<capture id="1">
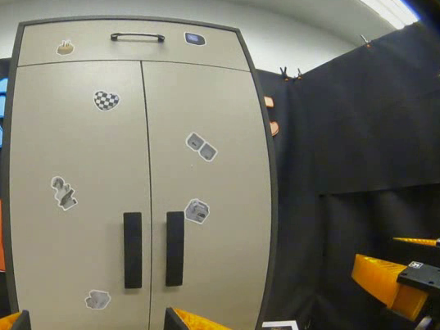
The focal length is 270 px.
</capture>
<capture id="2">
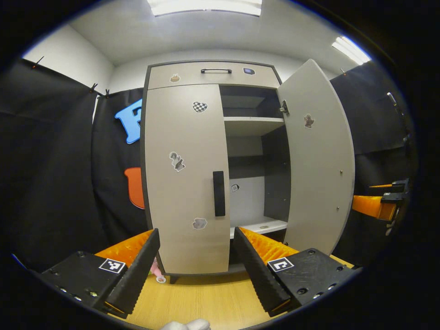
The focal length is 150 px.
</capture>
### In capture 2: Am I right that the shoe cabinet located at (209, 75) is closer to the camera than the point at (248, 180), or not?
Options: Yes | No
Yes

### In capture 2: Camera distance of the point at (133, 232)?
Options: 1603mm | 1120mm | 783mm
783mm

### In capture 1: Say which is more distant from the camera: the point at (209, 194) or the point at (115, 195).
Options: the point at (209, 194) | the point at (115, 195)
the point at (209, 194)

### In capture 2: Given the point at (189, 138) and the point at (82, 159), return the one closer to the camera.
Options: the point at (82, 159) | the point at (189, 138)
the point at (189, 138)

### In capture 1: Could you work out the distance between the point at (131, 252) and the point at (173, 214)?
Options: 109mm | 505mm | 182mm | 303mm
109mm

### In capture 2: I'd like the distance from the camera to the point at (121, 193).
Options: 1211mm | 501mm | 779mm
779mm

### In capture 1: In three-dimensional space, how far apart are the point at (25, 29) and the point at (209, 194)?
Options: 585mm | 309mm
585mm

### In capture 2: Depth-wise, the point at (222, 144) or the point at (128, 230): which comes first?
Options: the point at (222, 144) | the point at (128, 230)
the point at (222, 144)

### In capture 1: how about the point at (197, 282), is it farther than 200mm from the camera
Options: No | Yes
Yes

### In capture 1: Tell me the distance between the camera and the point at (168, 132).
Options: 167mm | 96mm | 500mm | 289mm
500mm

